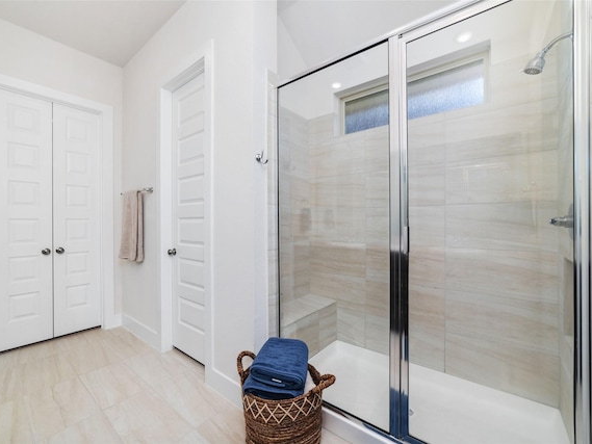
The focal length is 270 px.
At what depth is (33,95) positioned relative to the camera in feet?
7.61

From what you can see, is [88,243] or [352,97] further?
[88,243]

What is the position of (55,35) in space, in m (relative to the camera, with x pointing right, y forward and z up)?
(-2.11, 2.34, 1.63)

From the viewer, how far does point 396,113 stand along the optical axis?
1.31 m

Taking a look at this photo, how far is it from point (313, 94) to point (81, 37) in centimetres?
221

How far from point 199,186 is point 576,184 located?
2.04 metres

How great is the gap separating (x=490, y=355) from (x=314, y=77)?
2.00 metres

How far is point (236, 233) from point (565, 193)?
1585 millimetres

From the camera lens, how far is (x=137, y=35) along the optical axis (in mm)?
2357

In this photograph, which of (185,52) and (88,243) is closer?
(185,52)

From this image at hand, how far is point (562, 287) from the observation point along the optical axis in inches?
51.0

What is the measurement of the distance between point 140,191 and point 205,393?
1.76 meters

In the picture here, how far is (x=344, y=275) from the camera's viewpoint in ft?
6.67

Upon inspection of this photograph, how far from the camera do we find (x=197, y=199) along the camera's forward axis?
2062 millimetres

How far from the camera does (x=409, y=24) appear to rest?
4.04ft

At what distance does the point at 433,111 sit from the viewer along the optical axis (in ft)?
5.50

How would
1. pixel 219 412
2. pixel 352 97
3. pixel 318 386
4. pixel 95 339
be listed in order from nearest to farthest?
pixel 318 386, pixel 219 412, pixel 352 97, pixel 95 339

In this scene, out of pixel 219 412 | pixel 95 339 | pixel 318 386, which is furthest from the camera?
pixel 95 339

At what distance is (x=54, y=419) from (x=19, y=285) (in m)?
1.45

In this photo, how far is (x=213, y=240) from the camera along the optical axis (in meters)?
1.75

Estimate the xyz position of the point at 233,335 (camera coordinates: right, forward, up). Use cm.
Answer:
(-38, 163, -69)

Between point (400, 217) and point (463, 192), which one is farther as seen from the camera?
point (463, 192)

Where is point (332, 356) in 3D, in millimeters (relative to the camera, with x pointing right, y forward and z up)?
(262, 1933, -968)
